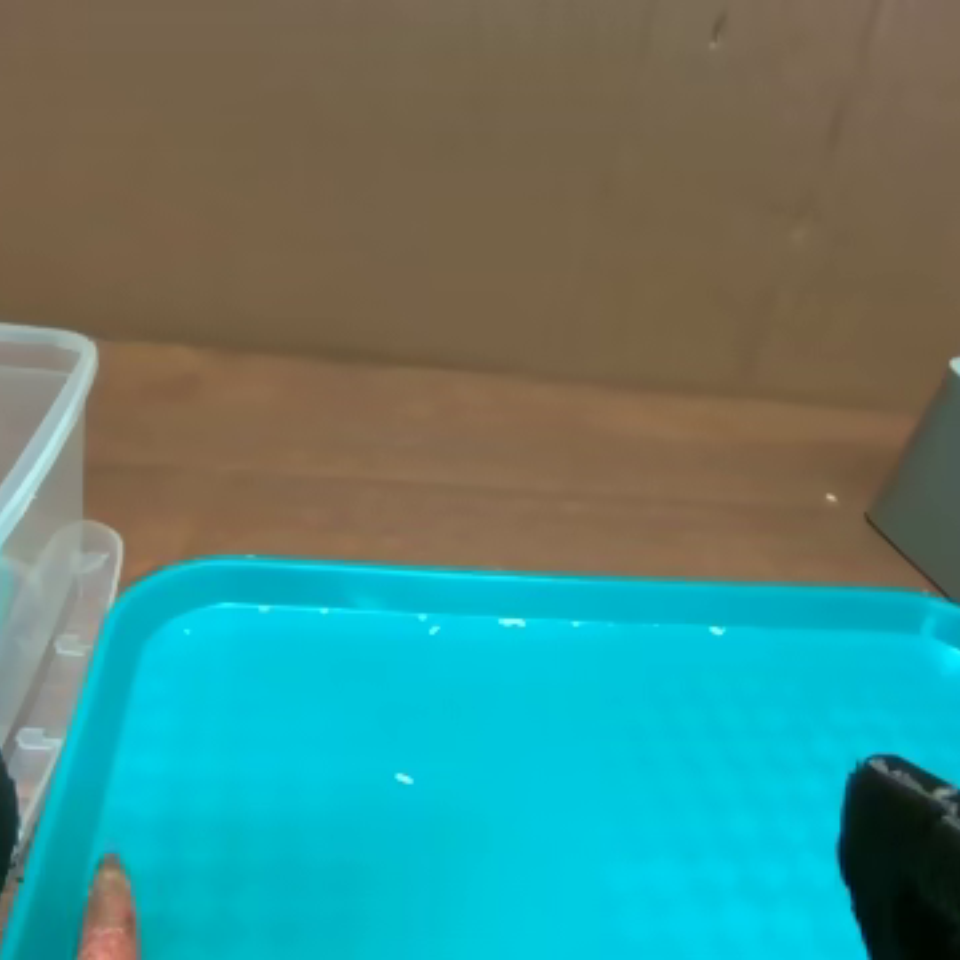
The left-right offset of the teal tray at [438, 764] with respect to the end effector is 0.3 centimetres to the right.
Depth-wise, along the approach, the teal tray lies in front of the fingers by 16.3 centimetres.
